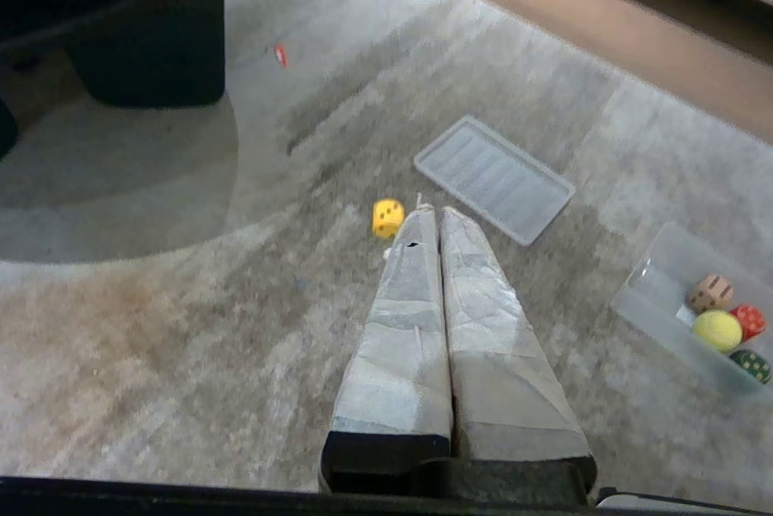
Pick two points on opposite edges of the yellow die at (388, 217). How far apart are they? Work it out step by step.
Physical span ≈ 6.4 cm
Edge pixels: (388, 199), (388, 237)
Apparent span = 237 − 199 = 38 px
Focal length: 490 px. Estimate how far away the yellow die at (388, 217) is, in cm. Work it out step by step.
Distance = focal length × physical span / apparent span = 490 × 6.4 / 38 = 82.5 cm
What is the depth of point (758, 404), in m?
0.754
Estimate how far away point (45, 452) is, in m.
0.617
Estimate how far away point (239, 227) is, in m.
0.818
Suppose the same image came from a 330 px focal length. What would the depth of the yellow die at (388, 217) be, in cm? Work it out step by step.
Distance = focal length × physical span / apparent span = 330 × 6.4 / 38 = 55.6 cm
